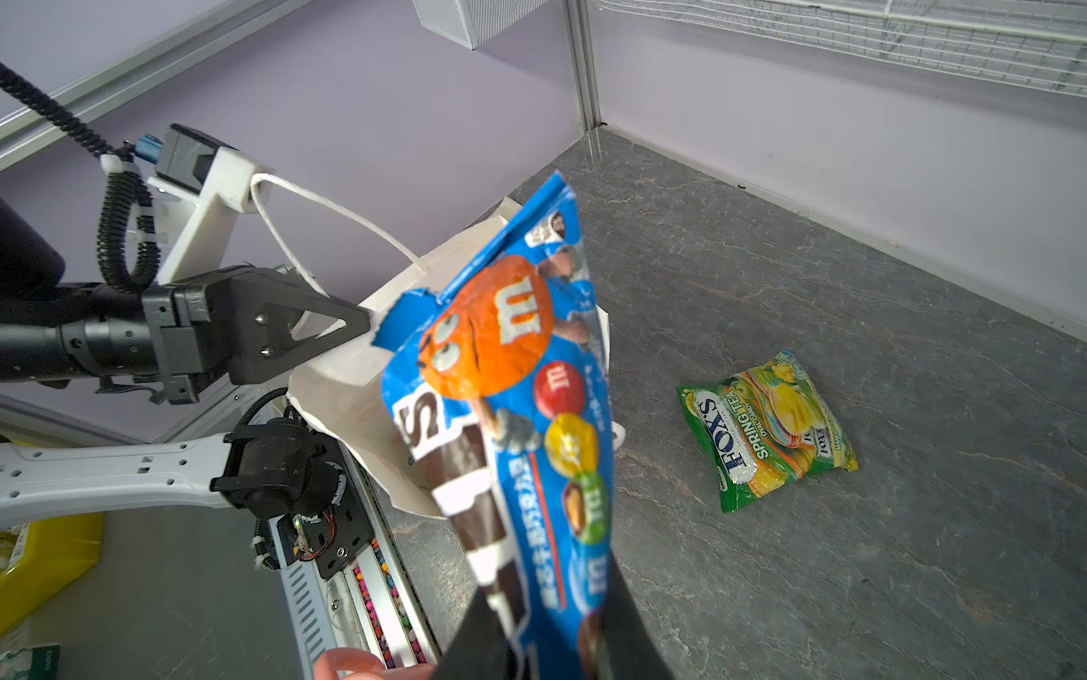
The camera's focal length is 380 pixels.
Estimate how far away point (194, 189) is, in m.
0.23
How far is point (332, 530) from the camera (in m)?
0.48
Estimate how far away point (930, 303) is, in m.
0.46
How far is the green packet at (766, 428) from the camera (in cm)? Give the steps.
Real span ≈ 12.9 cm
Endpoints: (706, 450), (828, 407)
Apparent span = sqrt((828 - 706)^2 + (450 - 407)^2) = 129 px
Depth = focal length * real span / apparent span = 380 * 12.9 / 129 = 38.0 cm
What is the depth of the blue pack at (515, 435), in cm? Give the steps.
Real span ≈ 3.9 cm
Endpoints: (412, 452), (611, 420)
Apparent span = sqrt((611 - 412)^2 + (452 - 420)^2) = 202 px
Depth = focal length * real span / apparent span = 380 * 3.9 / 202 = 7.3 cm
